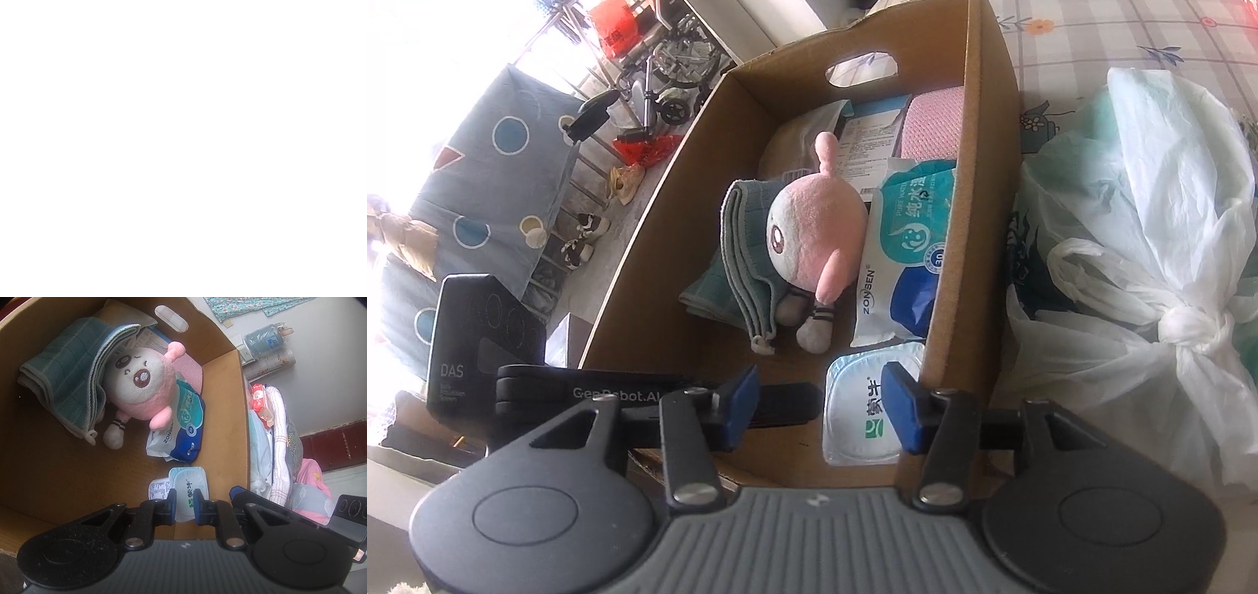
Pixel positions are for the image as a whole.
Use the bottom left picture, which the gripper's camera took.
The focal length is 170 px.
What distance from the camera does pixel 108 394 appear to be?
165 millimetres

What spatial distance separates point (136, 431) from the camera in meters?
0.218

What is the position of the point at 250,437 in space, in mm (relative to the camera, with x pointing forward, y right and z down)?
(297, 119, -29)

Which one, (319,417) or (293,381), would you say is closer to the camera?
(293,381)

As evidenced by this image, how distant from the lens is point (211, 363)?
1.092 feet

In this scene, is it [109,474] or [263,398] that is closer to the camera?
[109,474]

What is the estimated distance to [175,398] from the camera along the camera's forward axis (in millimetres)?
219

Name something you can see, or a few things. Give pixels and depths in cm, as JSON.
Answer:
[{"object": "wipes pack", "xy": [184, 432], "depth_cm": 24.2}]

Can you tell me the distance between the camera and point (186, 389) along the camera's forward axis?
24.9 centimetres

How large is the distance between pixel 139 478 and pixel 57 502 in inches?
4.23

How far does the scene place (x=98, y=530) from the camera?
6.3 centimetres

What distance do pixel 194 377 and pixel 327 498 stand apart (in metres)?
0.856

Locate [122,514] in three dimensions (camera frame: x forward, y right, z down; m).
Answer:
(0.084, -0.034, 0.033)

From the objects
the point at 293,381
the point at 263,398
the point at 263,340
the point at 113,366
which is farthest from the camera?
the point at 293,381

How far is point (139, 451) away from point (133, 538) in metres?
0.164

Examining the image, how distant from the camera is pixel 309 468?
87.9 centimetres

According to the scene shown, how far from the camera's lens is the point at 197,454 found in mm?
269

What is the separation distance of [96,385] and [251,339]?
1.808 metres
